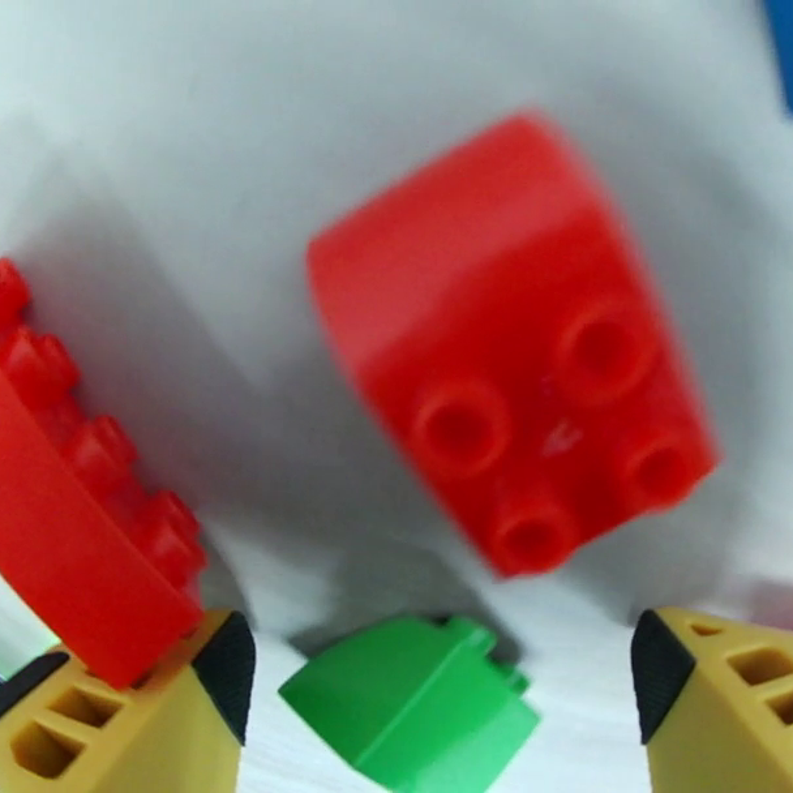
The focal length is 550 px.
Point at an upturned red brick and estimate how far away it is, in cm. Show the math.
Location: (513, 338)
Edges: (386, 430), (646, 278)
Span in the image = √((646 − 386)² + (430 − 278)²) = 301 px
True span ≈ 3.1 cm
Distance = focal length × true span ÷ span in the image = 550 × 3.1 ÷ 301 = 5.7 cm
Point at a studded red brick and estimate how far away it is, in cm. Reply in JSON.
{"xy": [30, 457], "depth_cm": 5.2}
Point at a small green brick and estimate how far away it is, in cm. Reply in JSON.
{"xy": [408, 704], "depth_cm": 7.6}
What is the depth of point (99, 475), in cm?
6.2
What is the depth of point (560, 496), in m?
0.059
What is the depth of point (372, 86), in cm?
6.2
